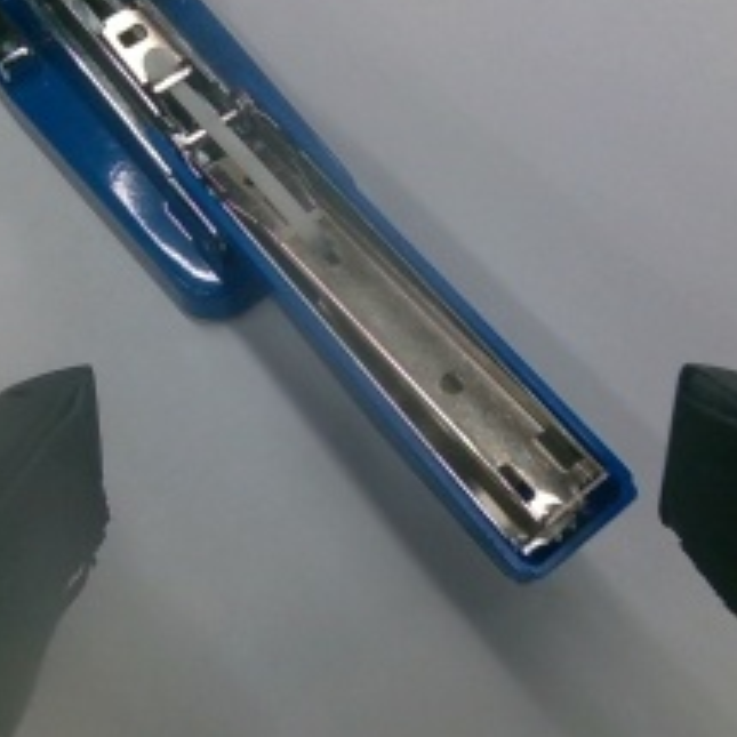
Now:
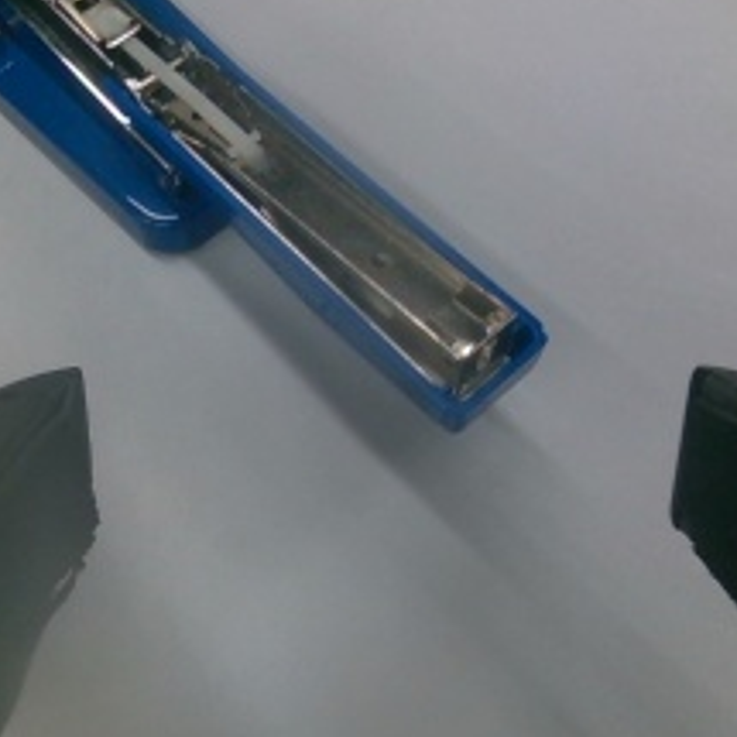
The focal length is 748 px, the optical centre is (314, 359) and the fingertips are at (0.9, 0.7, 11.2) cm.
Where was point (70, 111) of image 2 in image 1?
[106, 147]
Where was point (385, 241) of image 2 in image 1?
[458, 360]
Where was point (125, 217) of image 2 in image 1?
[160, 275]
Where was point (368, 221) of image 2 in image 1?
[440, 334]
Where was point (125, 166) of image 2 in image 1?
[163, 214]
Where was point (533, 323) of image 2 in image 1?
[622, 474]
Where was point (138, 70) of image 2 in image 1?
[187, 121]
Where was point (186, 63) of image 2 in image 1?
[240, 117]
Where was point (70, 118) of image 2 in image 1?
[105, 155]
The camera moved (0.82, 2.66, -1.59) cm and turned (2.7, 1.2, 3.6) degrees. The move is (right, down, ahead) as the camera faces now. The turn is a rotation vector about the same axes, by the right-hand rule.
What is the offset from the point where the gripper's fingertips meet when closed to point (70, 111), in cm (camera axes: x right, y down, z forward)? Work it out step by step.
In image 1: (106, 147)
Lens distortion: small
Without the rotation = (106, 147) rotated by (-2.7, -1.2, -3.6) degrees = (80, 197)
Parallax in y = 197 − 111 = 86 px
Pixels from centre = 197 − 359 = -162 px
Depth = (focal length × move down − pixels from centre × move ahead) ÷ parallax = (748 × 2.66 − (-162) × (-1.59)) ÷ 86 = (1989.68 − 257.58) ÷ 86 = 1732.1 ÷ 86 = 20.1 cm
Right of the camera = (x − centre x) × depth ÷ focal length = (70 − 314) × 20.1 ÷ 748 = -6.6 cm
Down from the camera = (y − centre y) × depth ÷ focal length = (111 − 359) × 20.1 ÷ 748 = -6.7 cm
Offset = (right, down, depth) − fingertips = (-6.6, -6.7, 20.1) − (0.9, 0.7, 11.2) = (-7.5, -7.4, 8.9) cm
Between the fingers? no
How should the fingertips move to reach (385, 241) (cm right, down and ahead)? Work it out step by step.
In image 1: (458, 360)
Lens distortion: small
Without the rotation = (458, 360) rotated by (-2.7, -1.2, -3.6) degrees = (443, 387)
Parallax in y = 387 − 241 = 146 px
Pixels from centre = 387 − 359 = 28 px
Depth = (focal length × move down − pixels from centre × move ahead) ÷ parallax = (748 × 2.66 − 28 × (-1.59)) ÷ 146 = (1989.68 − (-44.52)) ÷ 146 = 2034.2 ÷ 146 = 13.9 cm
Right of the camera = (x − centre x) × depth ÷ focal length = (385 − 314) × 13.9 ÷ 748 = 1.3 cm
Down from the camera = (y − centre y) × depth ÷ focal length = (241 − 359) × 13.9 ÷ 748 = -2.2 cm
Offset = (right, down, depth) − fingertips = (1.3, -2.2, 13.9) − (0.9, 0.7, 11.2) = (0.4, -2.9, 2.7) cm
Between the fingers? no
